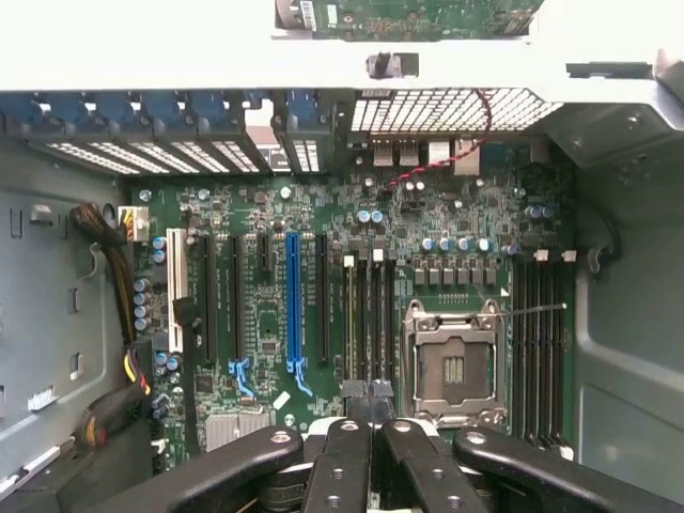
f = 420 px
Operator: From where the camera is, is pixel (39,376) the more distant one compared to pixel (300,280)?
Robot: no
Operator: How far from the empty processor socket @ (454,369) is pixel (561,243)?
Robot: 12.4 cm
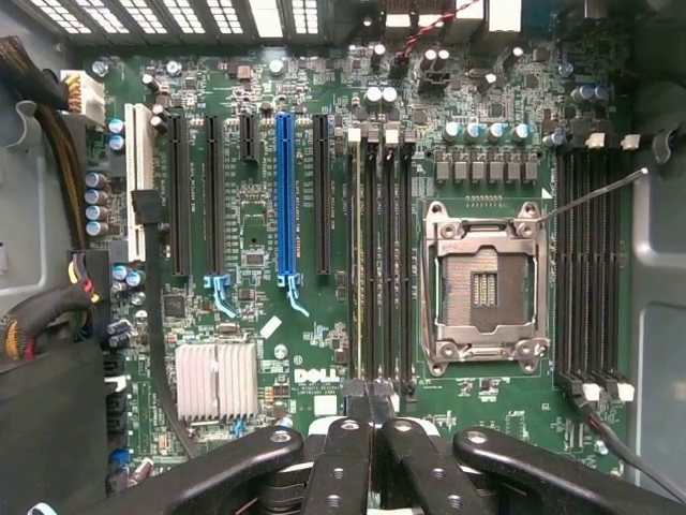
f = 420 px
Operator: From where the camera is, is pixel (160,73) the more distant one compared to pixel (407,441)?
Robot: yes
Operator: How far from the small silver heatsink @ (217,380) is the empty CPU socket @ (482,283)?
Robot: 16.6 cm
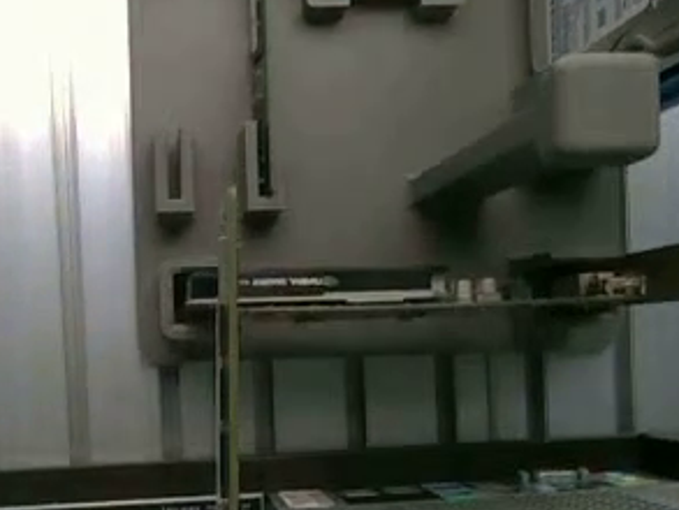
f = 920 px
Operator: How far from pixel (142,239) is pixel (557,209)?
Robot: 17.8 cm
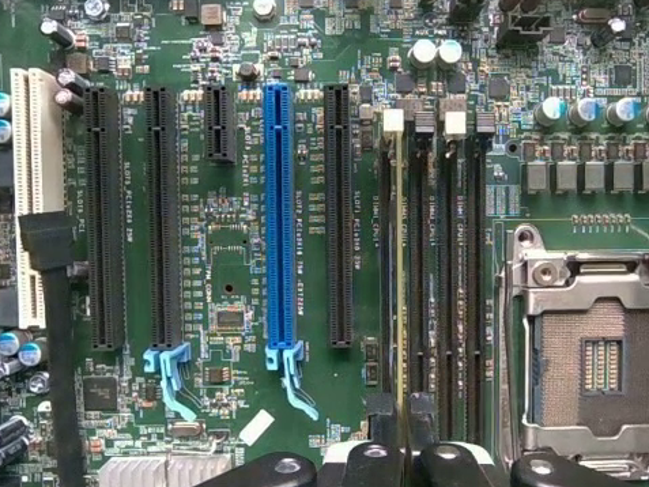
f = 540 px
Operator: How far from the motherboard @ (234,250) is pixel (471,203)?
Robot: 8.7 cm
